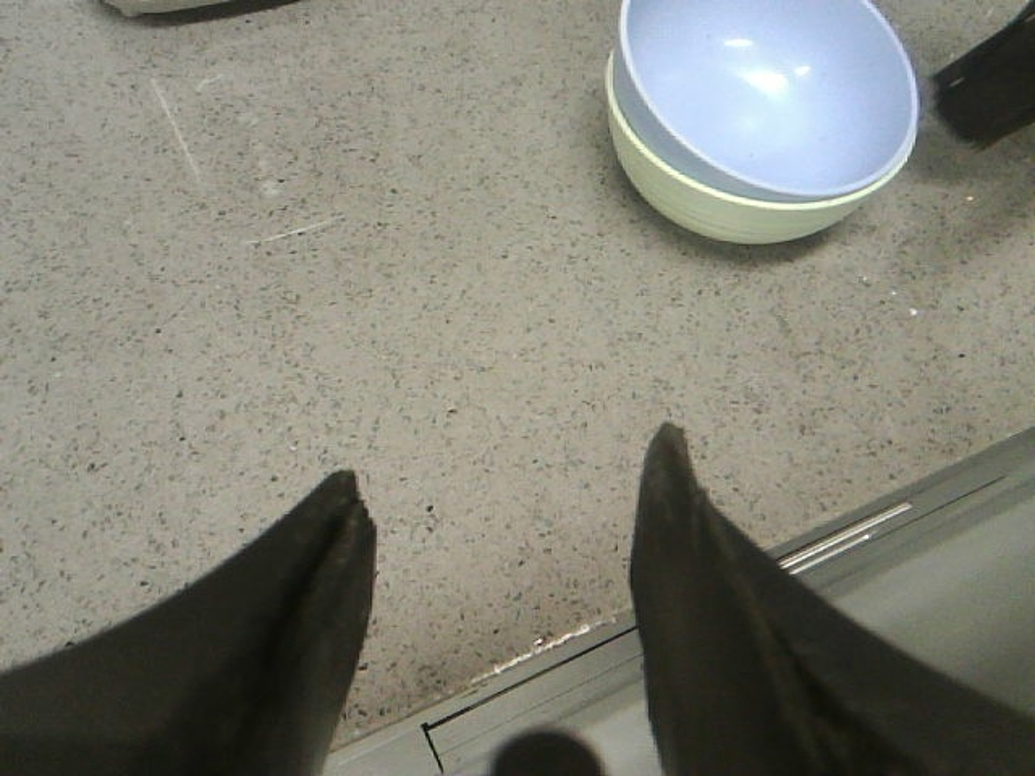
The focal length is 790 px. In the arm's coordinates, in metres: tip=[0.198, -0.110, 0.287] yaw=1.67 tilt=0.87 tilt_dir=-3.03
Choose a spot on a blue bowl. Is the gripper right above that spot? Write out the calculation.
Blue bowl: pixel (778, 101)
Spot straight below the gripper: (503, 711)
Gap right in the image: about 0.129 m
Gap up in the image: about 0.277 m
Image right, in the arm's axes = (cos(yaw), sin(yaw)) = (cos(1.67), sin(1.67)) = (-0.099, 0.995)
Image up, in the arm's axes = (-sin(yaw), cos(yaw)) = (-0.995, -0.099)
Move = gap right * image right + gap up * image up = 0.129 * (-0.099, 0.995) + 0.277 * (-0.995, -0.099) = (-0.288, 0.101) m
Goal = tip + move = (0.198, -0.110) + (-0.288, 0.101) = (-0.090, -0.009) m
Length of the move = sqrt((-0.288)^2 + 0.101^2) = 0.305 m
Lined up (within 0.02 m)? 0.305 >= 0.02, so no
